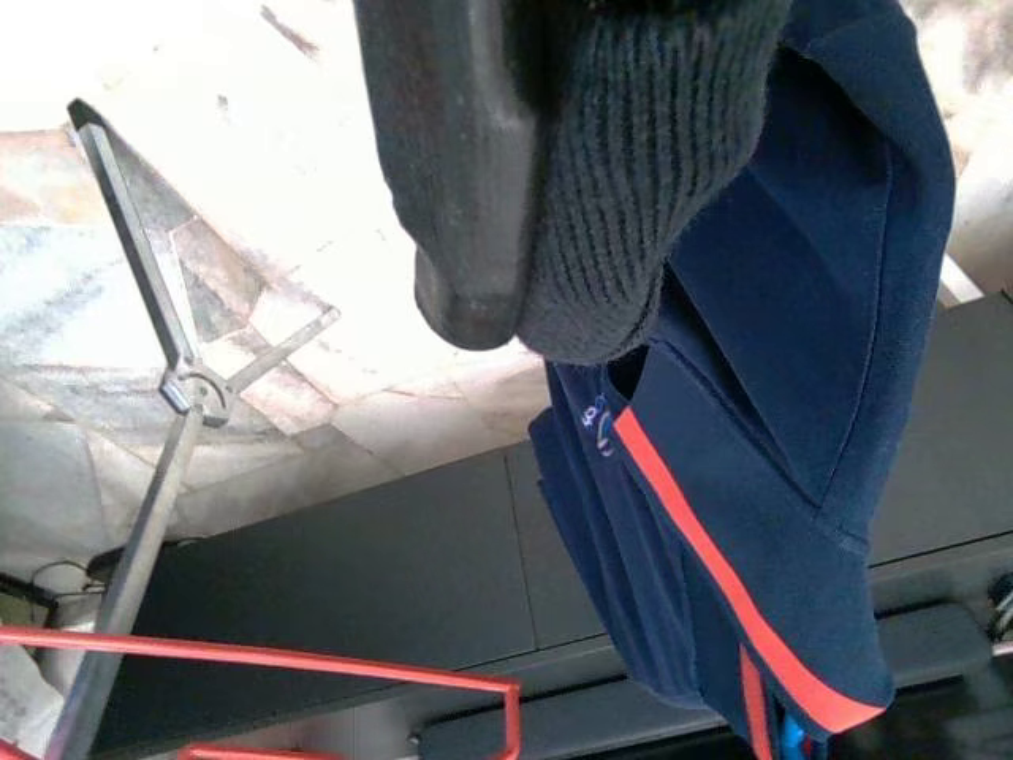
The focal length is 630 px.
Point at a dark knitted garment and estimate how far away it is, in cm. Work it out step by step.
Position in the image: (659, 119)
Opposite edges: (548, 152), (718, 191)
Apparent size = sqrt((718 - 548)**2 + (191 - 152)**2) = 174 px
Physical size ~ 2.0 cm
Depth = focal length * physical size / apparent size = 630 * 2.0 / 174 = 7.2 cm
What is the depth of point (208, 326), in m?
1.002
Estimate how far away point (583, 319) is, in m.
0.078
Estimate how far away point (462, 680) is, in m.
0.397
